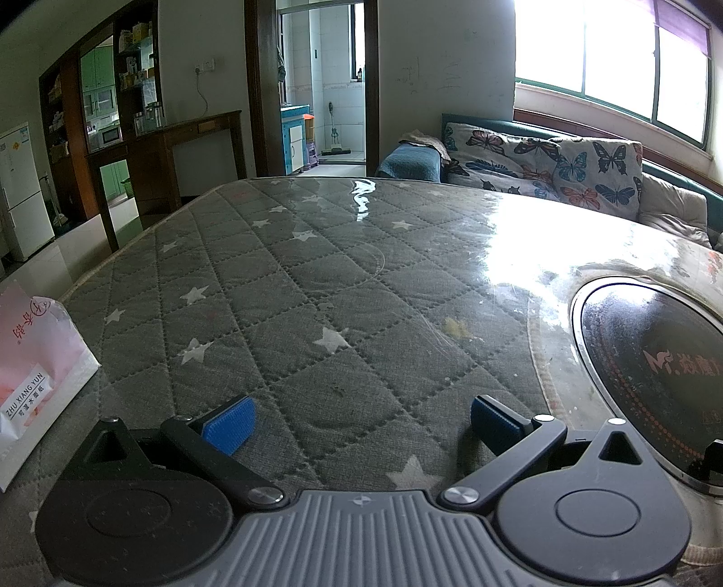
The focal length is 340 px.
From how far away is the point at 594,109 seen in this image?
1628 millimetres

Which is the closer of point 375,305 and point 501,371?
point 501,371

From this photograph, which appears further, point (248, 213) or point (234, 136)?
point (234, 136)

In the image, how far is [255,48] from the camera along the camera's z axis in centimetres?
149.3

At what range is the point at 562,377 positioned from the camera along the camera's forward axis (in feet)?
0.560

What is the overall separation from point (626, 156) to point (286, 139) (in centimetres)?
257.9

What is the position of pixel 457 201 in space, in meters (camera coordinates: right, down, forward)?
(0.118, -0.147, 0.393)

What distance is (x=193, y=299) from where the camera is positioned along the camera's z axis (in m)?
0.232

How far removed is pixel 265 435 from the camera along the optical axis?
143 millimetres

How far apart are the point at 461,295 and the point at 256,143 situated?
2.164 m

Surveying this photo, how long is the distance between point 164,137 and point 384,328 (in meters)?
1.673

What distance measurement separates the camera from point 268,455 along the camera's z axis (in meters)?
0.135

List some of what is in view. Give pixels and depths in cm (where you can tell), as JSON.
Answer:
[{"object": "wooden sideboard", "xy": [154, 171]}, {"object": "hob", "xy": [654, 366]}, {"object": "grey star-quilted table cover", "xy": [316, 294], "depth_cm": 23.4}]

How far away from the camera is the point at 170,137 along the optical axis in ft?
4.193

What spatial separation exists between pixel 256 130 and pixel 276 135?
7.01 inches

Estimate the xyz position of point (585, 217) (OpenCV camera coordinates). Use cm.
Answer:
(31.3, -14.3, 38.4)

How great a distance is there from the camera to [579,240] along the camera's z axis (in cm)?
32.1

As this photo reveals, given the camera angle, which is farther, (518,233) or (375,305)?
(518,233)
